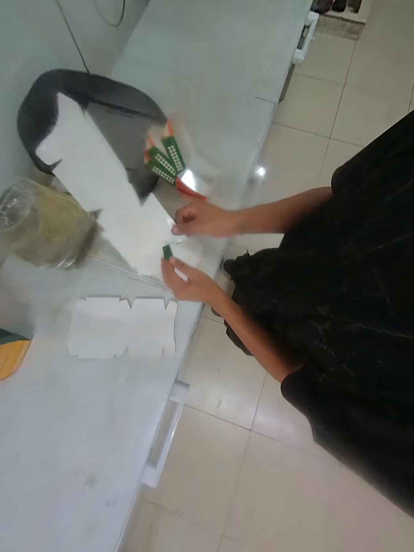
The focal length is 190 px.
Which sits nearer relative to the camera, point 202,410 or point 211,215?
point 211,215

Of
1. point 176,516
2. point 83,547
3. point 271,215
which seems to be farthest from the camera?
point 176,516

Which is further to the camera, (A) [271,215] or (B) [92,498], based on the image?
(B) [92,498]

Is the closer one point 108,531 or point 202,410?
point 108,531

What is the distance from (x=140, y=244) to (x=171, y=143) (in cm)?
28.3

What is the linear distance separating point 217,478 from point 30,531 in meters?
1.371

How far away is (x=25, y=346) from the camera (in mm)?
556

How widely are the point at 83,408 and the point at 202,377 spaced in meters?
0.932

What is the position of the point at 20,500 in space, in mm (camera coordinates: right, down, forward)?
(-453, 545, 465)

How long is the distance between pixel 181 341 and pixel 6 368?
478 mm

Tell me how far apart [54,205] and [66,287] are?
24.4 cm

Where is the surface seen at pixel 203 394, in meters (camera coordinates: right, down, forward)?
(-0.022, 0.847, 1.375)

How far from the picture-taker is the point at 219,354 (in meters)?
1.438

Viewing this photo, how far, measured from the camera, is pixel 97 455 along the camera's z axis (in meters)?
0.545

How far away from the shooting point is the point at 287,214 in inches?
14.37

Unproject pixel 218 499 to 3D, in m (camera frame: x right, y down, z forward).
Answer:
(0.081, 1.548, 1.325)

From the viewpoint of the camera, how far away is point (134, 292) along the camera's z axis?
2.032 feet

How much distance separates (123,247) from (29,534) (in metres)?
0.711

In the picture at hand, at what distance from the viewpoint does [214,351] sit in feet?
4.739

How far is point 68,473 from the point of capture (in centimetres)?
51.6

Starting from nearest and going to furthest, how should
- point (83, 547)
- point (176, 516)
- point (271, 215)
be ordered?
point (271, 215), point (83, 547), point (176, 516)

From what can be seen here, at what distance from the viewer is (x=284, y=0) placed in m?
0.898

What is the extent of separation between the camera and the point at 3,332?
54.3cm
